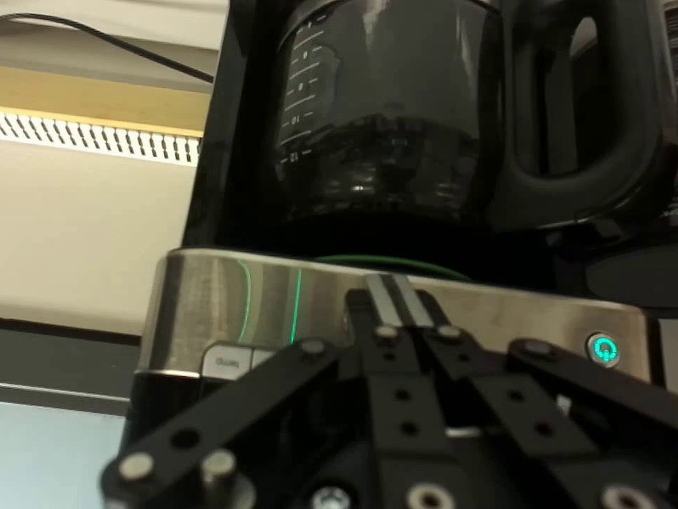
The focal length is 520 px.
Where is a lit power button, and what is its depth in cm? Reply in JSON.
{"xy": [603, 350], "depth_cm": 18.3}
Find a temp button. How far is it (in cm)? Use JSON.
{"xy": [226, 362], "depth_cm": 17.5}
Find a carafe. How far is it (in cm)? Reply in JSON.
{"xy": [388, 105], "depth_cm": 23.8}
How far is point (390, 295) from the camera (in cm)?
15.3
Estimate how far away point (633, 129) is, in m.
0.20
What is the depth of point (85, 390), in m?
0.48
